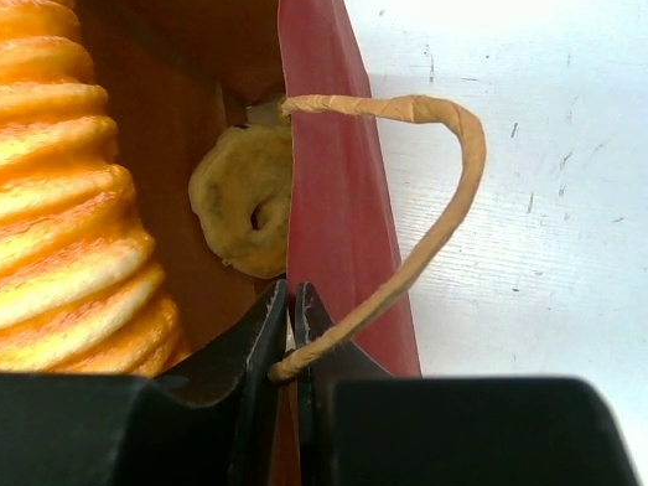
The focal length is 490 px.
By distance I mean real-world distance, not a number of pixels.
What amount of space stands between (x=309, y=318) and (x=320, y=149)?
7.7cm

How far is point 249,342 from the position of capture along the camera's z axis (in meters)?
0.10

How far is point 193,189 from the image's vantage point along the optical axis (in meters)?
0.31

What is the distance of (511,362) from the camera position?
0.38 meters

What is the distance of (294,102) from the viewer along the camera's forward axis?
15.7cm

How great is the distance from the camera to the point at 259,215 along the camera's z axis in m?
0.34

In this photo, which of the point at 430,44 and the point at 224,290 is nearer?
the point at 224,290

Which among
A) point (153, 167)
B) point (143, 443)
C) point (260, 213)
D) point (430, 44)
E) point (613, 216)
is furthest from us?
point (430, 44)

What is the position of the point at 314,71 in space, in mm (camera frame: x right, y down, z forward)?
(-4, -63, 179)

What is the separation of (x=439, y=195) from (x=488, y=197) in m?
0.04

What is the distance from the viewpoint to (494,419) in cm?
3.4

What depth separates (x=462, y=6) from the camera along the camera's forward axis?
405 mm

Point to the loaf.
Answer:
[26, 184]

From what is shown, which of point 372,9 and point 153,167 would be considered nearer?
point 153,167

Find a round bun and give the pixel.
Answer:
(243,202)

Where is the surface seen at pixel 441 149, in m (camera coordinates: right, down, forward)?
(0.096, -0.077, 0.401)

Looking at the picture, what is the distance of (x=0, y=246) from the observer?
119mm

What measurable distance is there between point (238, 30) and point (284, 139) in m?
0.08

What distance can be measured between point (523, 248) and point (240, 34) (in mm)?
262
